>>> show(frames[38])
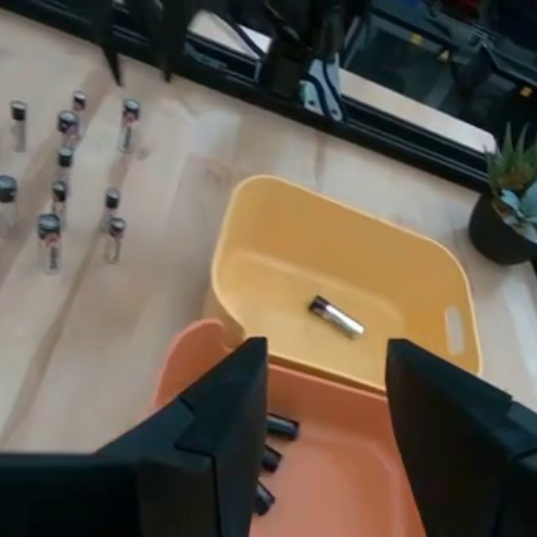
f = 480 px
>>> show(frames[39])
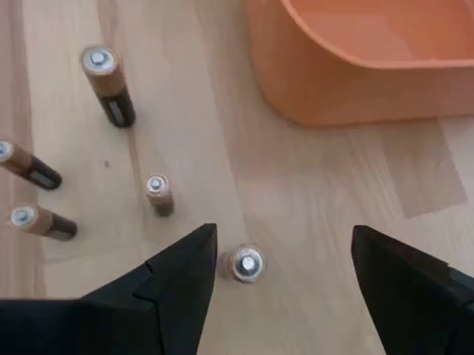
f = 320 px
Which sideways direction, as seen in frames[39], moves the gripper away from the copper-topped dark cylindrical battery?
right
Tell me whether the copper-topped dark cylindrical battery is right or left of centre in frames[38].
left
